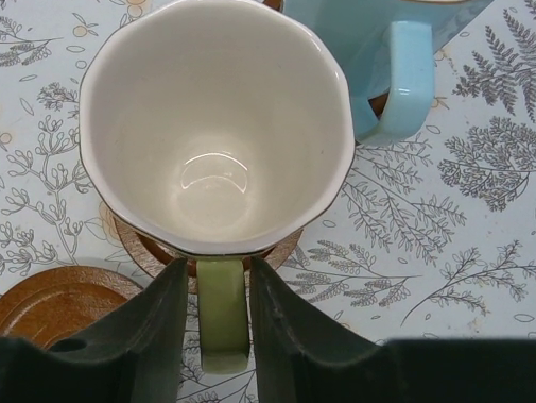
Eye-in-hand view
Question: If a tool must reach the light blue cup located at column 383, row 12 from the side not facing the yellow-green mug located at column 218, row 134, is that right or left, from the camera's view?
Answer: right

Question: If objects in the photo were listed from top to bottom, which of the yellow-green mug located at column 218, row 134 or the light blue cup located at column 383, row 12 would come later?
Answer: the yellow-green mug

Question: If you number the objects in this photo along a horizontal line so that the light blue cup located at column 383, row 12 gets a smaller number than the yellow-green mug located at column 218, row 134, do you start counting from the right or left?
Answer: right

Question: To tow the wooden coaster located at column 50, row 305 closer to the centre of the photo, which side of it should the rope be tied to, left or right?
Answer: right

